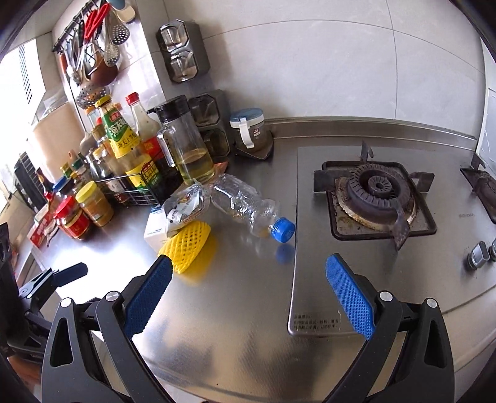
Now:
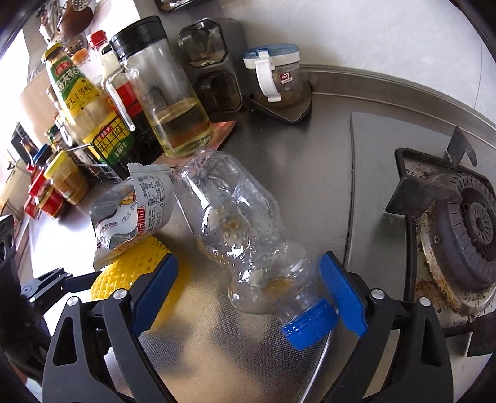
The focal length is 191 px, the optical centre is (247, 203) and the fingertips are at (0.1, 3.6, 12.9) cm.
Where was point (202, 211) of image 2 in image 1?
[229, 198]
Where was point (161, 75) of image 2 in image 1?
[187, 134]
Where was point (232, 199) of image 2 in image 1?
[240, 193]
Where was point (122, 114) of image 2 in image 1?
[167, 156]
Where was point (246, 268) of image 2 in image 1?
[251, 211]
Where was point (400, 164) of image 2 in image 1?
[324, 169]
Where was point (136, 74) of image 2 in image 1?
[173, 132]
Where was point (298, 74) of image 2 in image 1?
[263, 127]
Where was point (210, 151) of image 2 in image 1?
[225, 174]
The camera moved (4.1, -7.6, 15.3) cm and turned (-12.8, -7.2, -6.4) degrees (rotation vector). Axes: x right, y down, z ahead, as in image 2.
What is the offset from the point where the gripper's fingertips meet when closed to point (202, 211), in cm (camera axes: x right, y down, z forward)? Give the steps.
Match in image 1: (229, 198)
Lens distortion: small
Corrected for the turn = (229, 198) rotated by (12.8, 7.2, 6.4) degrees = (256, 154)
Parallax in y = 154 - 211 = -57 px
Pixels from centre = 154 - 203 = -49 px
Depth = (focal length * move down - pixels from centre * move ahead) / parallax = (191 * (-7.6) - (-49) * 15.3) / (-57) = (-1451.6 - (-749.7)) / (-57) = -701.9 / (-57) = 12.3 cm
Right of the camera = (x - centre x) * depth / focal length = (202 - 247) * 12.3 / 191 = -2.9 cm
Down from the camera = (y - centre y) * depth / focal length = (211 - 203) * 12.3 / 191 = 0.5 cm
From the fingertips = (right, down, depth) - fingertips = (-2.9, 0.5, 12.3) - (0.1, 3.6, 12.9) = (-3.0, -3.1, -0.6) cm
Between the fingers? no
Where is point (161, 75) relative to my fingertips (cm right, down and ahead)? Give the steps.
Match in image 1: (187, 134)
Lens distortion: too large to triangulate
Depth ~ 16.0 cm
Right of the camera ~ -9.4 cm
Down from the camera ~ -14.2 cm
From the fingertips = (right, down, depth) - fingertips = (-9.4, -14.2, 16.0) - (0.1, 3.6, 12.9) = (-9.5, -17.8, 3.1) cm
Between the fingers? no
